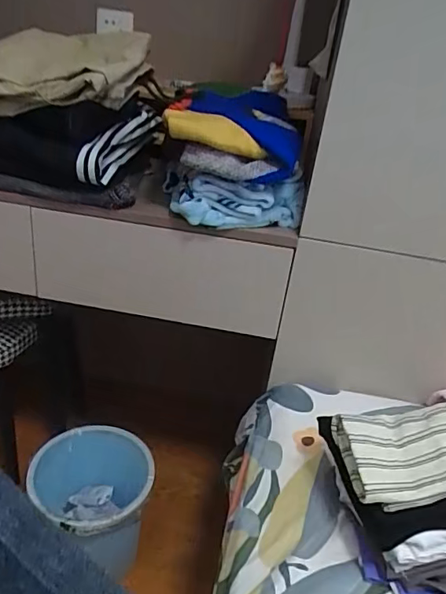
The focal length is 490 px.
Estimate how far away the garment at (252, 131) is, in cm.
85.7
